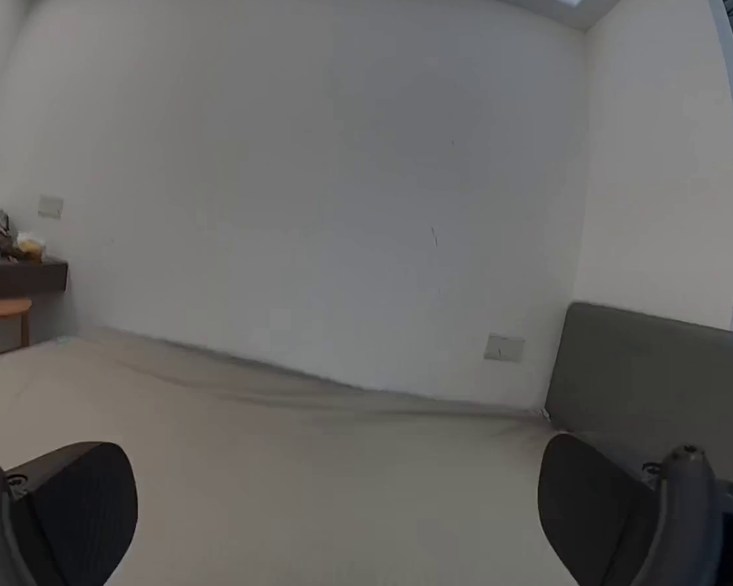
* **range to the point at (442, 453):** 103 centimeters
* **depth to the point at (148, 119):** 134 centimeters
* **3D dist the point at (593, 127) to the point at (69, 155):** 251 centimeters
